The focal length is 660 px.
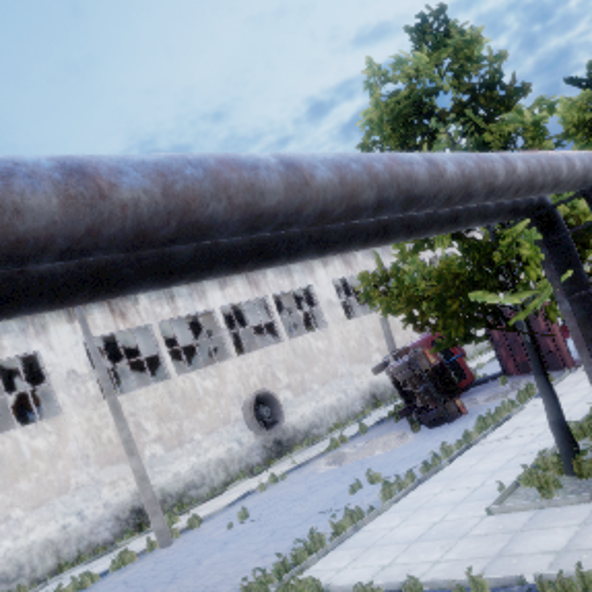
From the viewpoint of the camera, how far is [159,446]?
1044 inches

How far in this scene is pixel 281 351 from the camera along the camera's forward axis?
3438cm

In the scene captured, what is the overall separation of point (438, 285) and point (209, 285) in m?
20.0

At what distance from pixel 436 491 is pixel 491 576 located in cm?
629

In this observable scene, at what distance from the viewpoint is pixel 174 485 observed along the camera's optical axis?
26317mm

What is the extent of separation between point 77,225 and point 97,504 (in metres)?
22.6

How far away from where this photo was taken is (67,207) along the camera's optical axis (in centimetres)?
333

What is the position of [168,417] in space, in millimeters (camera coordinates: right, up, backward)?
(-5551, -5236, -27380)

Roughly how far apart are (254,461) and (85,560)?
33.6 feet

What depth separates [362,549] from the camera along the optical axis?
42.4 ft

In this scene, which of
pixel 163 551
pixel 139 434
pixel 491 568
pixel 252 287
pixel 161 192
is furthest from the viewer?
pixel 252 287

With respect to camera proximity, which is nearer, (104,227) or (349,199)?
(104,227)

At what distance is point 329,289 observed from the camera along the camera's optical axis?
39453 millimetres

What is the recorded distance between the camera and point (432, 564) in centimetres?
1090

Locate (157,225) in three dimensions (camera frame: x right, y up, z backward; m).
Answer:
(-0.83, 0.40, -3.88)

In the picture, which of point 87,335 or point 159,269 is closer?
point 159,269

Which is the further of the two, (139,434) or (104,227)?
(139,434)

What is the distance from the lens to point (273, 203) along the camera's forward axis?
4.70 m

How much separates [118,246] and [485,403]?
24552 millimetres

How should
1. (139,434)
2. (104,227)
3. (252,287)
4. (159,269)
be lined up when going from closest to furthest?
(104,227), (159,269), (139,434), (252,287)

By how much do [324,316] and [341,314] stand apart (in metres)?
1.59

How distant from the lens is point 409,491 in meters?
16.3

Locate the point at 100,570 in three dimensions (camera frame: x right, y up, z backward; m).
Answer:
(-6.35, -8.87, -19.81)
